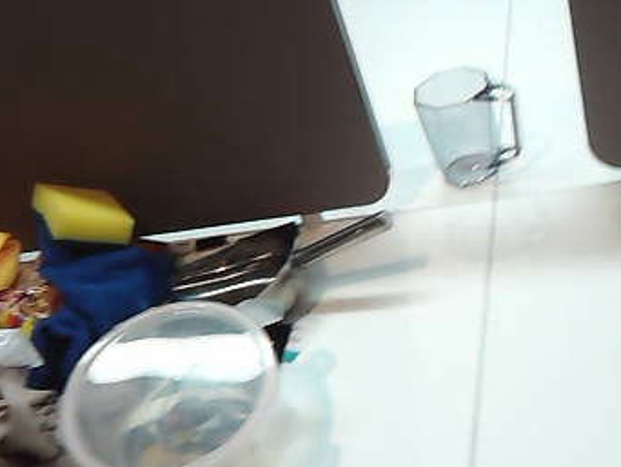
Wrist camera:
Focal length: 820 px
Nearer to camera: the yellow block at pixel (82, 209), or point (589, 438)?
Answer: Point (589, 438) is nearer.
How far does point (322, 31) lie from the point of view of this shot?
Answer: Somewhere near 74.3 cm.
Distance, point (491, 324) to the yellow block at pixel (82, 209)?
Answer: My estimate is 42.1 cm.
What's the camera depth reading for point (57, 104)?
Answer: Its depth is about 84.9 cm.
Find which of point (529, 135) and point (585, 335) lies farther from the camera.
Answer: I think point (529, 135).
